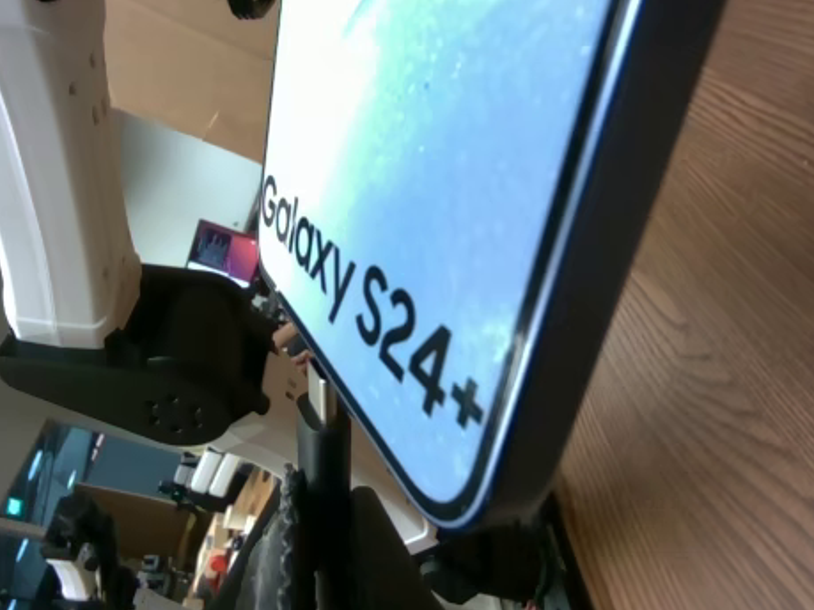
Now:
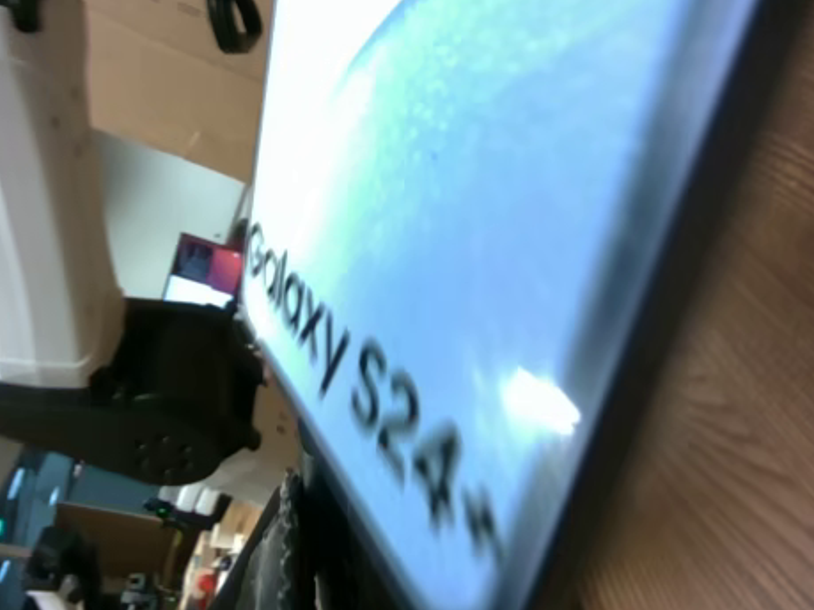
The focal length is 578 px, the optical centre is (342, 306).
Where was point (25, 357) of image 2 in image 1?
[45, 317]
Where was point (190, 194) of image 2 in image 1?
[209, 179]
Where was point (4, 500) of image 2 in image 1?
[24, 481]
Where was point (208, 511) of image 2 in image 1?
[222, 492]
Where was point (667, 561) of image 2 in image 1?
[667, 533]
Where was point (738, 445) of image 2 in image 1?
[740, 420]
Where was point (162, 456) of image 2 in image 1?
[174, 416]
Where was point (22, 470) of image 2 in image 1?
[41, 453]
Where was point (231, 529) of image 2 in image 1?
[244, 510]
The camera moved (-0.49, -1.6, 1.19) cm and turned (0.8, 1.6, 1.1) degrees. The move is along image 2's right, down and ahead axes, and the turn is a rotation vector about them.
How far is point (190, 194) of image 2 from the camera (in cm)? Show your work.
Same point in image 1: (209, 179)
Lens distortion: small
Corrected for the turn = (209, 179) rotated by (-0.8, -1.6, -1.1) degrees = (190, 189)
Parallax in y = 189 - 194 = -5 px, too small to triangulate
Depth: about 345.3 cm
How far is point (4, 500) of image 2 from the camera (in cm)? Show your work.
Same point in image 1: (24, 481)
Lens distortion: small
Corrected for the turn = (24, 481) rotated by (-0.8, -1.6, -1.1) degrees = (5, 499)
Parallax in x = 5 - 4 = 1 px, too small to triangulate
Depth: about 389.5 cm
